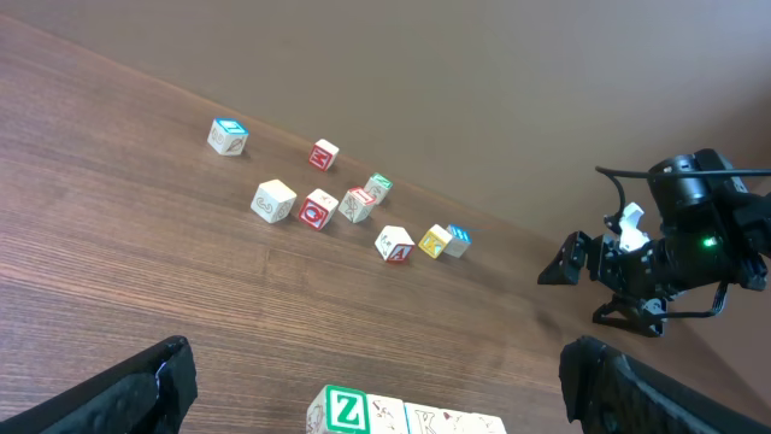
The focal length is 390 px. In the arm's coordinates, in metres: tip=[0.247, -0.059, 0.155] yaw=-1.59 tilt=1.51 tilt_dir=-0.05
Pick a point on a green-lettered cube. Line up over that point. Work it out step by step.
Green-lettered cube: pixel (339, 415)
Going straight down, the gripper lands: below the image
Error right in the image ≈ 0.046 m
Error up in the image ≈ 0.079 m
Image right, in the arm's axes = (cos(yaw), sin(yaw)) = (cos(-1.59), sin(-1.59)) = (-0.019, -1.000)
Image up, in the arm's axes = (-sin(yaw), cos(yaw)) = (1.000, -0.019)
Move = error right × image right + error up × image up = 0.046 × (-0.019, -1.000) + 0.079 × (1.000, -0.019) = (0.078, -0.048) m
Target = tip + move = (0.247, -0.059) + (0.078, -0.048) = (0.325, -0.107) m
Distance to move = √(0.078² + (-0.048)²) = 0.092 m
Lined up to begin with (within 0.02 m)? 0.092 ≥ 0.02, so no
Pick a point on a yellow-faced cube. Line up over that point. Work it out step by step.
Yellow-faced cube: pixel (437, 236)
Going straight down, the gripper lands: below the image
Error right in the image ≈ 0.154 m
Error up in the image ≈ 0.363 m
Image right, in the arm's axes = (cos(yaw), sin(yaw)) = (cos(-1.59), sin(-1.59)) = (-0.019, -1.000)
Image up, in the arm's axes = (-sin(yaw), cos(yaw)) = (1.000, -0.019)
Move = error right × image right + error up × image up = 0.154 × (-0.019, -1.000) + 0.363 × (1.000, -0.019) = (0.360, -0.161) m
Target = tip + move = (0.247, -0.059) + (0.360, -0.161) = (0.607, -0.220) m
Distance to move = √(0.360² + (-0.161)²) = 0.394 m
Lined up to begin with (within 0.02 m)? 0.394 ≥ 0.02, so no
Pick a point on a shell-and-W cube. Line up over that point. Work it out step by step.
Shell-and-W cube: pixel (229, 134)
Going straight down, the gripper lands: below the image
Error right in the image ≈ -0.127 m
Error up in the image ≈ 0.366 m
Image right, in the arm's axes = (cos(yaw), sin(yaw)) = (cos(-1.59), sin(-1.59)) = (-0.019, -1.000)
Image up, in the arm's axes = (-sin(yaw), cos(yaw)) = (1.000, -0.019)
Move = error right × image right + error up × image up = -0.127 × (-0.019, -1.000) + 0.366 × (1.000, -0.019) = (0.368, 0.120) m
Target = tip + move = (0.247, -0.059) + (0.368, 0.120) = (0.615, 0.061) m
Distance to move = √(0.368² + 0.120²) = 0.387 m
Lined up to begin with (within 0.02 m)? 0.387 ≥ 0.02, so no
